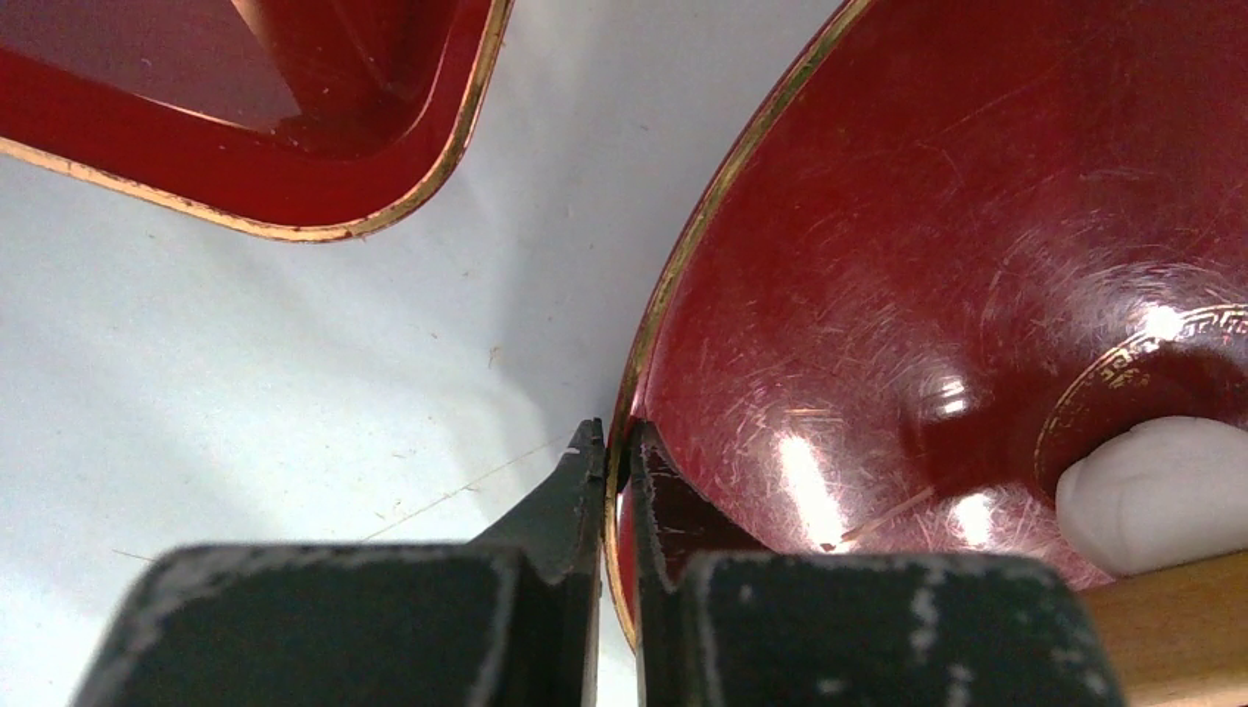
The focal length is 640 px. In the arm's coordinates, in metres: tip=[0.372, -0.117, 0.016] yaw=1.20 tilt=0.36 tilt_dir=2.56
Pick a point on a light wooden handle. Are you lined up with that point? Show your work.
Light wooden handle: at (1172, 611)
Spot straight below the gripper: (620, 426)
Gap right in the image ≈ 0.117 m
Gap up in the image ≈ -0.026 m
Image right, in the arm's axes = (cos(yaw), sin(yaw)) = (cos(1.20), sin(1.20)) = (0.362, 0.932)
Image up, in the arm's axes = (-sin(yaw), cos(yaw)) = (-0.932, 0.362)
Move = gap right × image right + gap up × image up = 0.117 × (0.362, 0.932) + (-0.026) × (-0.932, 0.362) = (0.067, 0.100) m
New position = tip + move = (0.372, -0.117) + (0.067, 0.100) = (0.439, -0.017) m
Length of the move = √(0.067² + 0.100²) = 0.120 m
Lined up (within 0.02 m)? 0.120 ≥ 0.02, so no
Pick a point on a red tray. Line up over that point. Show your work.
Red tray: at (274, 114)
Spot straight below the gripper: (620, 426)
Gap right in the image ≈ -0.061 m
Gap up in the image ≈ 0.073 m
Image right, in the arm's axes = (cos(yaw), sin(yaw)) = (cos(1.20), sin(1.20)) = (0.362, 0.932)
Image up, in the arm's axes = (-sin(yaw), cos(yaw)) = (-0.932, 0.362)
Move = gap right × image right + gap up × image up = -0.061 × (0.362, 0.932) + 0.073 × (-0.932, 0.362) = (-0.090, -0.030) m
New position = tip + move = (0.372, -0.117) + (-0.090, -0.030) = (0.282, -0.147) m
Length of the move = √((-0.090)² + (-0.030)²) = 0.095 m
Lined up to begin with (within 0.02 m)? 0.095 ≥ 0.02, so no
